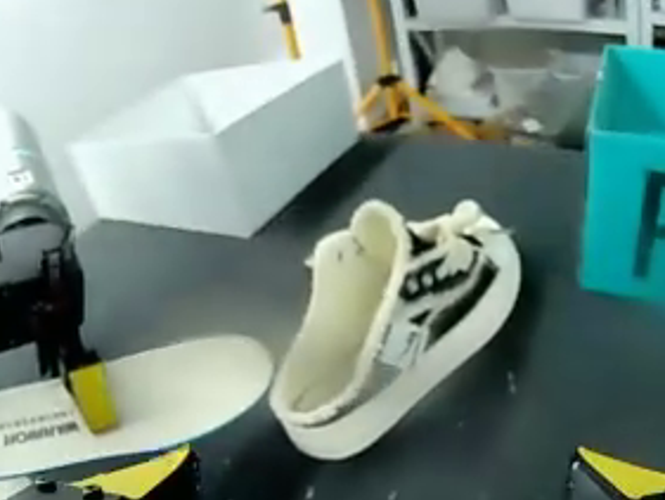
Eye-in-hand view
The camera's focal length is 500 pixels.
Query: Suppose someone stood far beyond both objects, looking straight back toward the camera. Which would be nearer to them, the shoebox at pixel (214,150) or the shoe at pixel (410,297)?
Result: the shoebox
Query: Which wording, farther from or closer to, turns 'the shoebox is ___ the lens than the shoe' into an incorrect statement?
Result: closer to
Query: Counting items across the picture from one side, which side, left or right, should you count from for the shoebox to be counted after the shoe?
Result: right
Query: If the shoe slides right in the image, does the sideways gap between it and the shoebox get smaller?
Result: no
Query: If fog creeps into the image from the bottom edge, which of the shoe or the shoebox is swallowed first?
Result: the shoe
